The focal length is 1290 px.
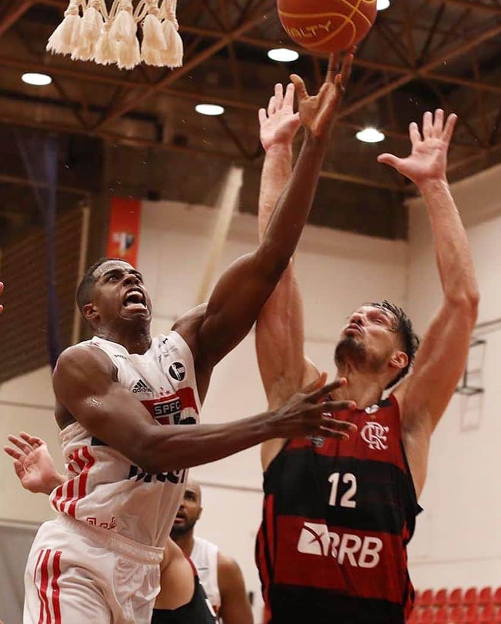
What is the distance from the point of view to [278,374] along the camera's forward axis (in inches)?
181

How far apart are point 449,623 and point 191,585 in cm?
1176

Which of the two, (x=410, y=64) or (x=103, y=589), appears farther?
(x=410, y=64)

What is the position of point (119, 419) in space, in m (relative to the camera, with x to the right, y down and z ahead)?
(-0.39, 0.32, 3.86)

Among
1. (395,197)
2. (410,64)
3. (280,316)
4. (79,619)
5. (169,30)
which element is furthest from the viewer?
(395,197)

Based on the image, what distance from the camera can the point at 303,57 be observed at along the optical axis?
17.9 metres

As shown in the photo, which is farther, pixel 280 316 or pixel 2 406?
pixel 2 406

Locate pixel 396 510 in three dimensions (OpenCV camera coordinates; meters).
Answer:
(0.49, 0.67, 4.39)

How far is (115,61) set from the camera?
607 centimetres

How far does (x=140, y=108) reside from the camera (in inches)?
719

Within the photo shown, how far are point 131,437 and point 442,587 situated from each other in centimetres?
1454

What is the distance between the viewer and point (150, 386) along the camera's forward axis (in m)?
4.12

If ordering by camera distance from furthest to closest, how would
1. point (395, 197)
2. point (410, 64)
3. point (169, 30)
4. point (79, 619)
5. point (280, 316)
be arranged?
1. point (395, 197)
2. point (410, 64)
3. point (169, 30)
4. point (280, 316)
5. point (79, 619)

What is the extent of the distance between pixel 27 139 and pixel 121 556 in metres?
14.1

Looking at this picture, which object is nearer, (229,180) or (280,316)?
(280,316)

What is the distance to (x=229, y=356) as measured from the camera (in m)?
18.0

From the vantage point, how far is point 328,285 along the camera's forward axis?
19.1 meters

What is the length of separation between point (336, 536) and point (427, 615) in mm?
13315

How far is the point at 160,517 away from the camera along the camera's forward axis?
4106 mm

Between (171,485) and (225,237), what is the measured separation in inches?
567

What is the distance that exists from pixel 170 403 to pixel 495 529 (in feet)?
44.6

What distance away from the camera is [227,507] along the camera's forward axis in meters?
17.8

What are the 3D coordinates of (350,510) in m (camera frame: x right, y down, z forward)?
(0.33, 0.67, 4.35)
